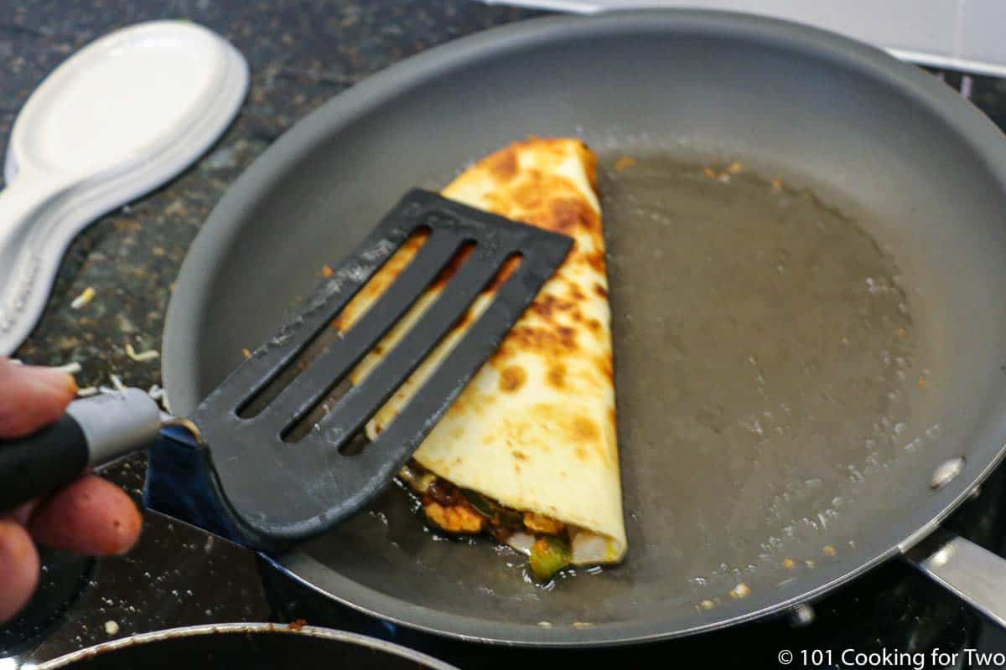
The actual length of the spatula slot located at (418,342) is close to 9 cm.
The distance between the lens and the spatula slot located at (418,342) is 51 cm.
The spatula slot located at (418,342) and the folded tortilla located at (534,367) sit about 4 cm from each other.
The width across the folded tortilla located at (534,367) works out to 9 cm.
